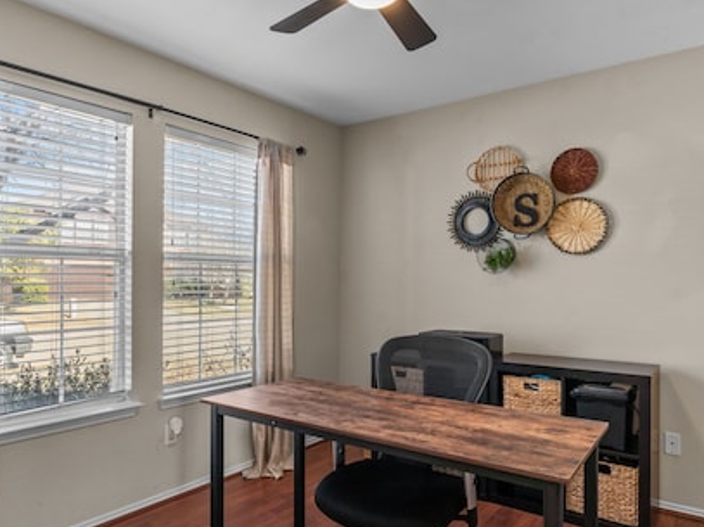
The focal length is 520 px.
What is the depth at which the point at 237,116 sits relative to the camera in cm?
339

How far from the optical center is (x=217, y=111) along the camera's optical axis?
10.7 feet

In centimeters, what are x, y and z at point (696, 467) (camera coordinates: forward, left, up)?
(269, -180, -107)

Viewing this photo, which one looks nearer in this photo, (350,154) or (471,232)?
(471,232)

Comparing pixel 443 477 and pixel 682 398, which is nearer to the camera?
pixel 443 477

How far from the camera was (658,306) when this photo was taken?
2836mm

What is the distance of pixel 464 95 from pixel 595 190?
107cm

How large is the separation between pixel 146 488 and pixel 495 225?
2.60 metres

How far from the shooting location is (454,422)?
6.03 feet

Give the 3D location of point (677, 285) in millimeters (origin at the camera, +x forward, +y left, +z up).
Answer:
(2784, -1735, -123)

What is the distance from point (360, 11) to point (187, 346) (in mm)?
2048

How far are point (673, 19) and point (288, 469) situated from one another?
129 inches

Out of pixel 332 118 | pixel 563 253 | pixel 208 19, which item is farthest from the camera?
pixel 332 118

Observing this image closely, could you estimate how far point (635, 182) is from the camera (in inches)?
115

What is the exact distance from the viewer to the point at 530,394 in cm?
281

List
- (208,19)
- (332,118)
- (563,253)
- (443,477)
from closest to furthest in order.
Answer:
(443,477) < (208,19) < (563,253) < (332,118)

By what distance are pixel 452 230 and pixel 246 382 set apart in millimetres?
1737

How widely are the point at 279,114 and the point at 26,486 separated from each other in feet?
8.72

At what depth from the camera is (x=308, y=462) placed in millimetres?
3546

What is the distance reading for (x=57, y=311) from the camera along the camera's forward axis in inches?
98.4

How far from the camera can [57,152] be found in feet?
8.23

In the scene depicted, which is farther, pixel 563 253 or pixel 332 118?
pixel 332 118

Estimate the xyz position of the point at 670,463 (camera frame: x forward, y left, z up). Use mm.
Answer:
(2760, -1707, -1080)
